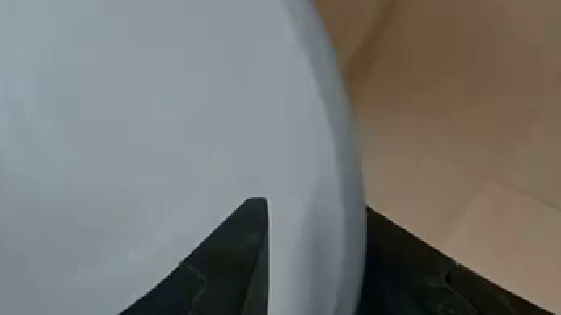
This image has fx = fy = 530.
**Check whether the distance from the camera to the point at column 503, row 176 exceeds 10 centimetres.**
Yep.

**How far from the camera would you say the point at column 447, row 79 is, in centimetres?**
Approx. 13.0 centimetres.

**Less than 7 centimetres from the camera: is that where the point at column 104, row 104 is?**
Nope.

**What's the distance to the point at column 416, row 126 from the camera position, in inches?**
Approx. 5.4 inches.

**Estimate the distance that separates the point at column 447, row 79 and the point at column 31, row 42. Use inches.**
Approx. 4.6 inches.

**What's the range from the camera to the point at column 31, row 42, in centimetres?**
Approx. 15.1 centimetres.

